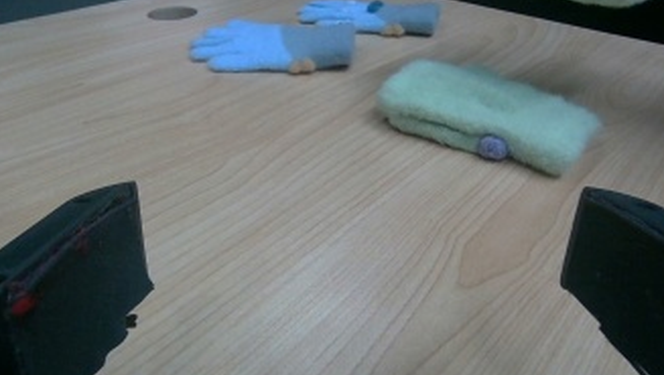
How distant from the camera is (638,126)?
0.905 feet

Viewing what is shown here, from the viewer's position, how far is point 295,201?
0.205m

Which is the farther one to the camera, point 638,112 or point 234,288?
point 638,112

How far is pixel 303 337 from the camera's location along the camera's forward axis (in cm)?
14.7

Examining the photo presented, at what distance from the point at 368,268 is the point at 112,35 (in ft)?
1.126

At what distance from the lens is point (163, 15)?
1.432 feet

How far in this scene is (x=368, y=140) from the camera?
0.250m

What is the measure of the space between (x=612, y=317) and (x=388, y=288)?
0.089 m

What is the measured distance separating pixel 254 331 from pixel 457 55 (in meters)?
0.296

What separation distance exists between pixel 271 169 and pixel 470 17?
1.071 ft

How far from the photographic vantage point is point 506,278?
0.172m

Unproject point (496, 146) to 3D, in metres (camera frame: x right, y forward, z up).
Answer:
(0.085, 0.231, 0.021)

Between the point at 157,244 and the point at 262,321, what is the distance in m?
0.060

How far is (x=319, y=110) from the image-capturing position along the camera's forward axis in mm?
279

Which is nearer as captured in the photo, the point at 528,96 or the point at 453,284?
the point at 453,284

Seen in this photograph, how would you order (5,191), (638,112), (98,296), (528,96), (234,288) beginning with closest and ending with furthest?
(98,296)
(234,288)
(5,191)
(528,96)
(638,112)

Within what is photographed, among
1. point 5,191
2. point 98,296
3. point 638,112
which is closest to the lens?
point 98,296

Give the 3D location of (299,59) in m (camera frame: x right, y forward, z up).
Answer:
(-0.024, 0.320, 0.093)

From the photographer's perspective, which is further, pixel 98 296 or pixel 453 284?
pixel 453 284

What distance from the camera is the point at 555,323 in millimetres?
157

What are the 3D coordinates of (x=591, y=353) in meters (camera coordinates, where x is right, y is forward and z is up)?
(0.085, 0.148, -0.055)

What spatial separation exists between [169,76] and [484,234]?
24.5 centimetres

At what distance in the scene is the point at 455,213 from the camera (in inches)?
7.96
